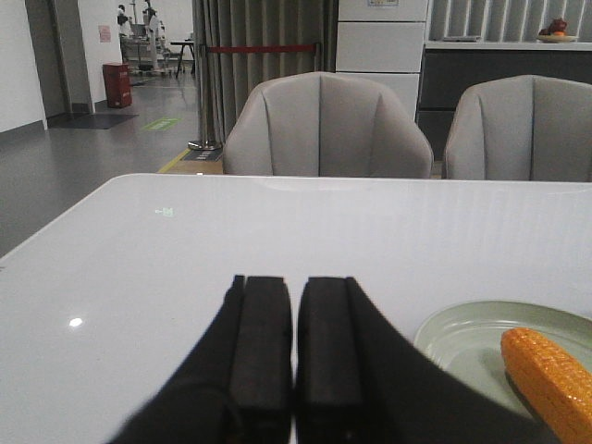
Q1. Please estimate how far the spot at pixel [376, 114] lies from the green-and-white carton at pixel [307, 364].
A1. No green-and-white carton in view

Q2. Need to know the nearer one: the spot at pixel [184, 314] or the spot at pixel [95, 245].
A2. The spot at pixel [184, 314]

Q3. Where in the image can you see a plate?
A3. [462, 329]

